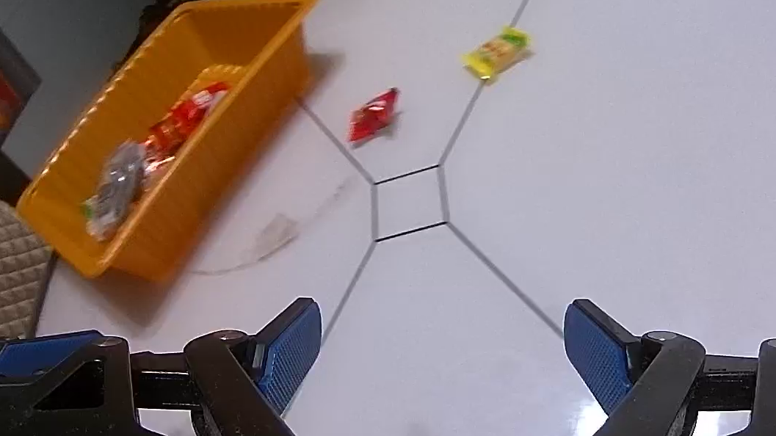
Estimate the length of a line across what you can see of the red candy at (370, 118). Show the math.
Real span ≈ 4.1 cm
Endpoints: (348, 134), (395, 102)
Span in the image = √((395 − 348)² + (134 − 102)²) = 57 px
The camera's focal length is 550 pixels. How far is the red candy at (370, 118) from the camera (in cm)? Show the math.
Distance from the camera = focal length × real span ÷ span in the image = 550 × 4.1 ÷ 57 = 39.6 cm
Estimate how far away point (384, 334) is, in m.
0.282
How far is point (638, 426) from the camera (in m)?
0.065
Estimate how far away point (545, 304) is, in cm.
26.4
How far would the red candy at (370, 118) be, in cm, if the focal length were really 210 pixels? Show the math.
Distance from the camera = focal length × real span ÷ span in the image = 210 × 4.1 ÷ 57 = 15.1 cm
